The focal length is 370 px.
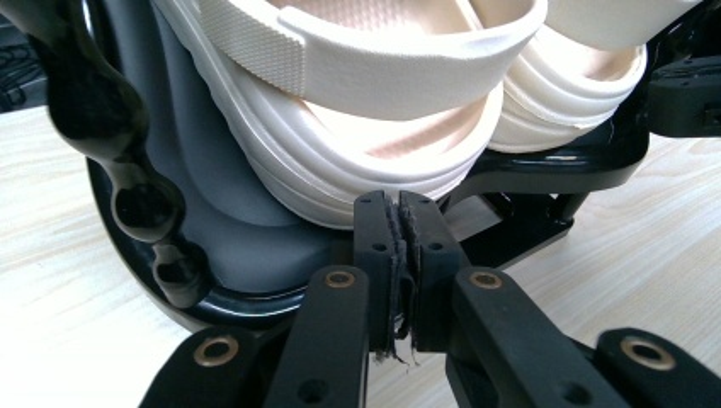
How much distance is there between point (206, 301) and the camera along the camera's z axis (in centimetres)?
11.9

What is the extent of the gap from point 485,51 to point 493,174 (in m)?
0.091

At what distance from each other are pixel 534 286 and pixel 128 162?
0.835 ft

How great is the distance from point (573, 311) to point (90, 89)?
277 millimetres

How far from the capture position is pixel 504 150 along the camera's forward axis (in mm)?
167

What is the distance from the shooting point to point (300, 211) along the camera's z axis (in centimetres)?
13.5

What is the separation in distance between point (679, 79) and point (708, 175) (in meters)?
0.282

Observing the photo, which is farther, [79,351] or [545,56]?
[79,351]

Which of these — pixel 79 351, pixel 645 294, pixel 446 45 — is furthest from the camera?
pixel 645 294

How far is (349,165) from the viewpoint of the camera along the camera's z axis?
0.106 m

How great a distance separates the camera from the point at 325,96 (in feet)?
0.299

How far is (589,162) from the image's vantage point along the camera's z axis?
18.0 centimetres

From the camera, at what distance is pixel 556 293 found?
0.253 m

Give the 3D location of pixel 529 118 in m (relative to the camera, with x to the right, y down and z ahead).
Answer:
(0.067, -0.034, 0.146)

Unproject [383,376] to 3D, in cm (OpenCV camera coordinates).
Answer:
(1.3, 9.8, 21.0)

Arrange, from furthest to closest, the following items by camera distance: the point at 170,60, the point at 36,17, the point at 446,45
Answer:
the point at 170,60 → the point at 446,45 → the point at 36,17

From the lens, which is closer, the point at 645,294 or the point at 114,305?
the point at 114,305

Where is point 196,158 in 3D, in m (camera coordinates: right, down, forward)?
(-0.063, -0.018, 0.142)

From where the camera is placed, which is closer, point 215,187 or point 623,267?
point 215,187

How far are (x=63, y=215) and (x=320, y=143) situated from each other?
27.0 centimetres

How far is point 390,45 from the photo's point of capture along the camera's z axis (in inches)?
3.14

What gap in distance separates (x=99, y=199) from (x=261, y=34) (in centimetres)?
8.7

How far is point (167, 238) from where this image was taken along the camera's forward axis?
0.098 metres
